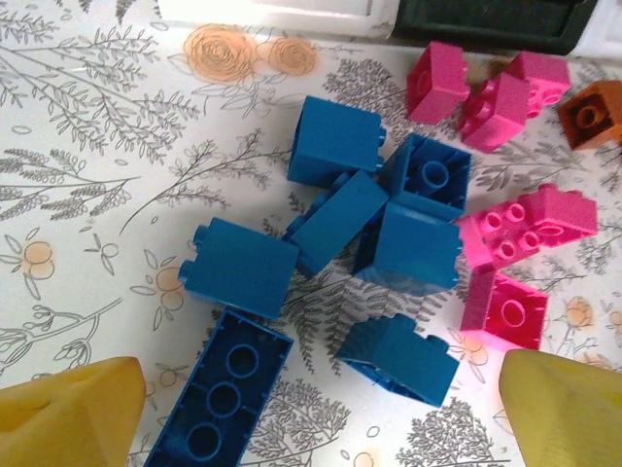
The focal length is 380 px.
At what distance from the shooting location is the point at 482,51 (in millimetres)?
240

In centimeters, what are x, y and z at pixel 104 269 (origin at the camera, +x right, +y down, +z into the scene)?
(-9.5, 1.6, 17.0)

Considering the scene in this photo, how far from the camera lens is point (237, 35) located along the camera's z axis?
21.8 centimetres

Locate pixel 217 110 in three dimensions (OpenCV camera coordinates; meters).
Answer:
(-0.052, -0.066, 0.203)

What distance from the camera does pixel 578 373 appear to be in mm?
76

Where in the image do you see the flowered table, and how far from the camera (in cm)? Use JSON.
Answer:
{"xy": [98, 97], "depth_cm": 19.1}

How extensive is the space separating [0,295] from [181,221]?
7.9cm

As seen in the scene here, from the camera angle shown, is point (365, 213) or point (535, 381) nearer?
point (535, 381)

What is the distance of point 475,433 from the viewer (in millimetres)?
185

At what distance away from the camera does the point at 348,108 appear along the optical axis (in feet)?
0.601

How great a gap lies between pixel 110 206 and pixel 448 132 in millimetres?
193

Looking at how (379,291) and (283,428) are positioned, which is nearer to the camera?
(283,428)

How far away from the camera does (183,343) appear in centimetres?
16.8

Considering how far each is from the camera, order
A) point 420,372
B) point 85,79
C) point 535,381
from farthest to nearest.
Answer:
point 85,79 → point 420,372 → point 535,381

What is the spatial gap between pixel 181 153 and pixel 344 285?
0.107m

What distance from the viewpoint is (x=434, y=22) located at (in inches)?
8.13

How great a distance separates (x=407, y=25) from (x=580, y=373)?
19.1cm

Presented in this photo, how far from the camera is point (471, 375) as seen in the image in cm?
19.3
